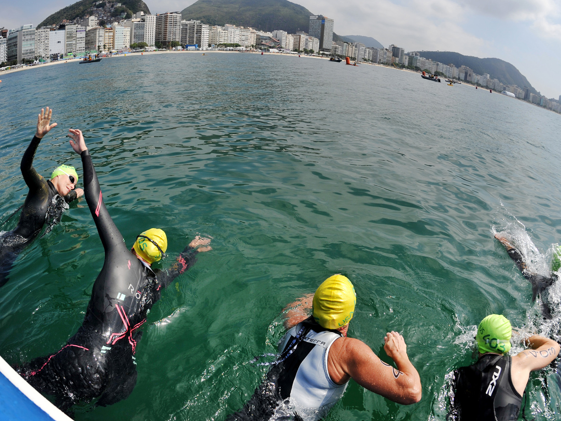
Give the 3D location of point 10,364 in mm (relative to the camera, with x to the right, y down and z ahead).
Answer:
(-3059, 1745, 4033)

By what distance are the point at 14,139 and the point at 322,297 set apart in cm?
1673

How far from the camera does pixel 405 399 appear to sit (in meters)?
3.03

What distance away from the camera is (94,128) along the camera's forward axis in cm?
1509

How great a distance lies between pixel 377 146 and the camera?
14.2 metres

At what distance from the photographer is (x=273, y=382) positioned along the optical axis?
338cm

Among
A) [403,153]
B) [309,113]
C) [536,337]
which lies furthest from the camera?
[309,113]

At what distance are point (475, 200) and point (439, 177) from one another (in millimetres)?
1756

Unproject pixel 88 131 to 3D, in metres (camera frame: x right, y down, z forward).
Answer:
(-8.01, -3.30, 14.62)

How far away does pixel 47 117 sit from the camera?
415 cm

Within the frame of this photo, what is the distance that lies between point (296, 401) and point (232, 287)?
251 cm

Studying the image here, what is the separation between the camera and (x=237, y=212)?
7.65 m

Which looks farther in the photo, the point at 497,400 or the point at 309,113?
the point at 309,113

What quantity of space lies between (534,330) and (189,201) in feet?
21.7

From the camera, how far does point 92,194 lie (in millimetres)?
3711

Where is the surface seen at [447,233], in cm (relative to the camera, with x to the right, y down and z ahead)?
(354, 49, 773)

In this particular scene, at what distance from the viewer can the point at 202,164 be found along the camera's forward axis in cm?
1049

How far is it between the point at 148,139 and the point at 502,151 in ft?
55.8

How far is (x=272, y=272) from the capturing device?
5.89m

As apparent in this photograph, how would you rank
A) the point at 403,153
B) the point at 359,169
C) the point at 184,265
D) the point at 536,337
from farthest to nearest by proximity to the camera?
1. the point at 403,153
2. the point at 359,169
3. the point at 184,265
4. the point at 536,337

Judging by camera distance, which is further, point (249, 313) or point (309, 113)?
point (309, 113)

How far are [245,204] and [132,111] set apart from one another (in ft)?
45.0
